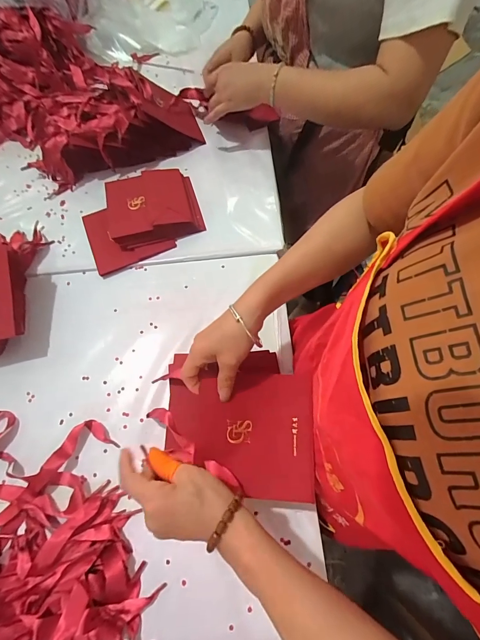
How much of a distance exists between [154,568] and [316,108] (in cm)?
69.4

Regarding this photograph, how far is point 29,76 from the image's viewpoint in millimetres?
681

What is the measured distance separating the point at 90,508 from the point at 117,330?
0.807 feet

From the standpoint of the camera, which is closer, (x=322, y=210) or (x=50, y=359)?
(x=50, y=359)

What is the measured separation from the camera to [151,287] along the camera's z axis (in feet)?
1.76

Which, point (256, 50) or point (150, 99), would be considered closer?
point (150, 99)

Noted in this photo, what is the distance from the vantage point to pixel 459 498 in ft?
0.46

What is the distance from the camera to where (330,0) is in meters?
0.47

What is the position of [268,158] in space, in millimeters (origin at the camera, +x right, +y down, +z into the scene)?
(59, -328, 646)

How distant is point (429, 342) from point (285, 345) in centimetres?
32.0

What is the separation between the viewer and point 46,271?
1.828 ft

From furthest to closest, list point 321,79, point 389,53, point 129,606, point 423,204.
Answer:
point 321,79
point 389,53
point 129,606
point 423,204

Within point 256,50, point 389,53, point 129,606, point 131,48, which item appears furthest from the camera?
point 131,48

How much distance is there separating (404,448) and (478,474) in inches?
1.28

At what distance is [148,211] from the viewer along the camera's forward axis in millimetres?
549

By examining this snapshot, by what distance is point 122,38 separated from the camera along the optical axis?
0.78 meters

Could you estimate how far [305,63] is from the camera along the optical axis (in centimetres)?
57.4

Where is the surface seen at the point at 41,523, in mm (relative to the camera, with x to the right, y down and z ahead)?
(-251, 256, 401)

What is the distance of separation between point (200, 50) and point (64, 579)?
103.9cm

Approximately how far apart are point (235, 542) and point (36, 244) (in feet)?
1.84

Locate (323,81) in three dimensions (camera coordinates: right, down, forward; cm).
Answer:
(13.1, -37.1, 49.6)

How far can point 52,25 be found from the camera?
2.234ft

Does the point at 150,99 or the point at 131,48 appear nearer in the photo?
the point at 150,99
